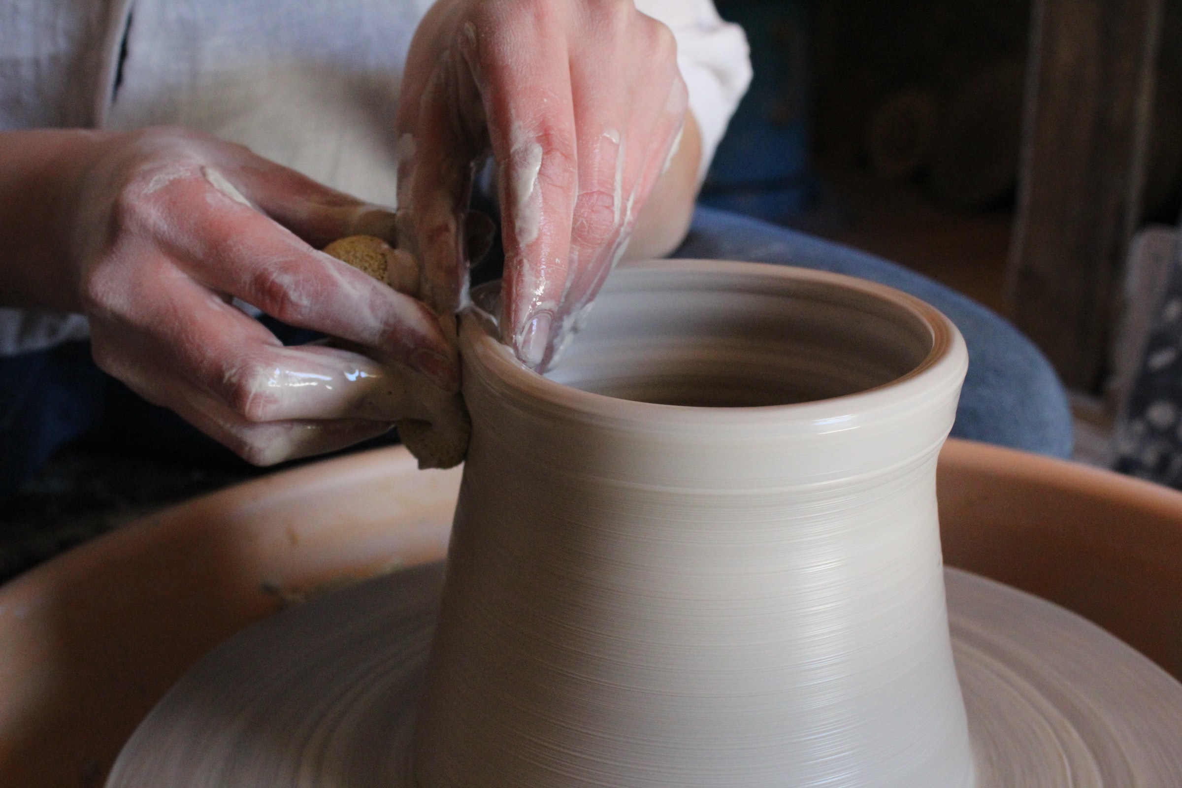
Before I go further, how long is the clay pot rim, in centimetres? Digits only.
15.0
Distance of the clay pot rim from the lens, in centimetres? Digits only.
47.8
